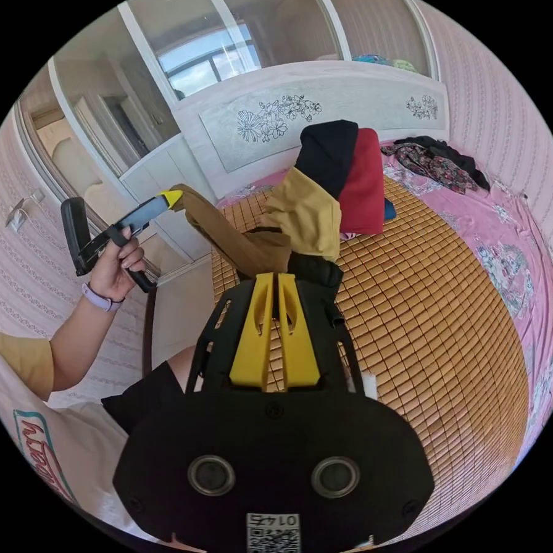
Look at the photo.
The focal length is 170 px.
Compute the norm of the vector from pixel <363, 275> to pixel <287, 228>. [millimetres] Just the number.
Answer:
246
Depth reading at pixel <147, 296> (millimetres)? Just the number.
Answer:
1304
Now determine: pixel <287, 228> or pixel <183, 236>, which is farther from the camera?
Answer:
pixel <183, 236>
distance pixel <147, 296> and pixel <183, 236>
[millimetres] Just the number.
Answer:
694
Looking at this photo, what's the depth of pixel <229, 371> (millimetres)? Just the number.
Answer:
61
